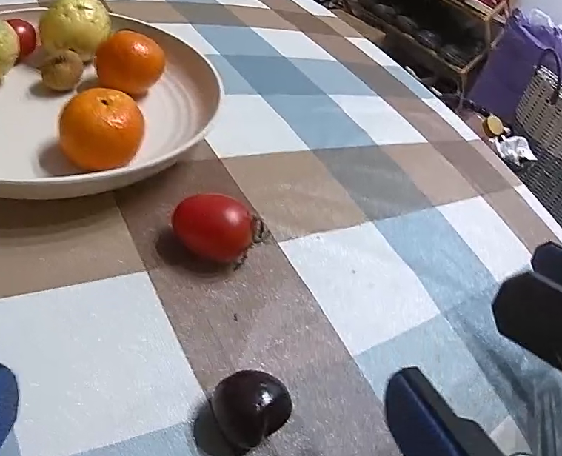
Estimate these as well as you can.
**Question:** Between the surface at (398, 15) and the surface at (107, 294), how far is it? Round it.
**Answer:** My estimate is 1.74 m.

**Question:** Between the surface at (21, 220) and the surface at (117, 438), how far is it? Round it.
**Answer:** My estimate is 0.10 m.

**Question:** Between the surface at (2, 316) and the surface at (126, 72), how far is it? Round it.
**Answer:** My estimate is 0.16 m.

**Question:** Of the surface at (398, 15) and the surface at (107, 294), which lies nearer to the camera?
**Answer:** Closer: the surface at (107, 294)

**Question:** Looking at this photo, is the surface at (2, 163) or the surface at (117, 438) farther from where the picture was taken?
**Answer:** It's the surface at (2, 163).

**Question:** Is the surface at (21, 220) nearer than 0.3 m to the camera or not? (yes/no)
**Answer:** yes

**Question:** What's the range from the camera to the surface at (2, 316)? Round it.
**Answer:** I'd estimate 0.14 m.

